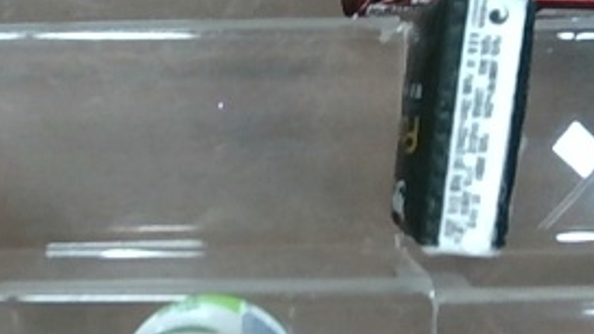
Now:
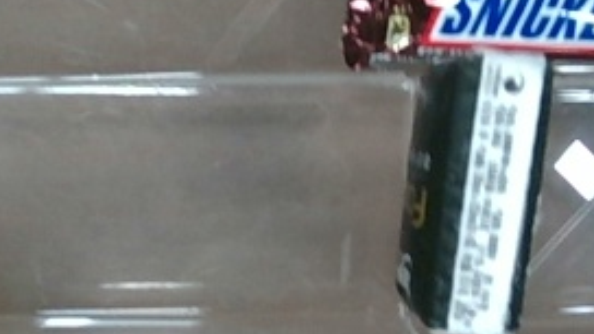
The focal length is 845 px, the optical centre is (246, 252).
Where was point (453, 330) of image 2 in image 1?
[443, 247]
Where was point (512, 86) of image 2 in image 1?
[497, 17]
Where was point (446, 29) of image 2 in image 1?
out of view
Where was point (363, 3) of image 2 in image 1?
out of view
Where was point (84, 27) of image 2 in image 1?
out of view
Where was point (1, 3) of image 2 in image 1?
out of view
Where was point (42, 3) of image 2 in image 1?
out of view
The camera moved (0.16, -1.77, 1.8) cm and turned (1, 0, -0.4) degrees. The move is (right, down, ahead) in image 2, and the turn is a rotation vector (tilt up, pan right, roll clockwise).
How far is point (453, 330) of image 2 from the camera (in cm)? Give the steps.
Match in image 1: (443, 247)
Lens distortion: small
Without the rotation = (443, 247) rotated by (-1, 0, 0.4) degrees = (443, 263)
Disparity in y = 263 - 330 = -67 px
Pixels from centre = 263 - 252 = 11 px
Depth = (focal length * move down - pixels from centre * move ahead) / disparity = (845 * (-1.77) - 11 * 1.8) / (-67) = (-1495.65 - 19.8) / (-67) = -1515.45 / (-67) = 22.6 cm
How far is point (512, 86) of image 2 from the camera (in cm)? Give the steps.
Match in image 1: (497, 17)
Lens distortion: small
Without the rotation = (497, 17) rotated by (-1, 0, 0.4) degrees = (497, 35)
Disparity in y = 35 - 86 = -51 px
Pixels from centre = 35 - 252 = -217 px
Depth = (focal length * move down - pixels from centre * move ahead) / disparity = (845 * (-1.77) - (-217) * 1.8) / (-51) = (-1495.65 - (-390.6)) / (-51) = -1105.05 / (-51) = 21.7 cm
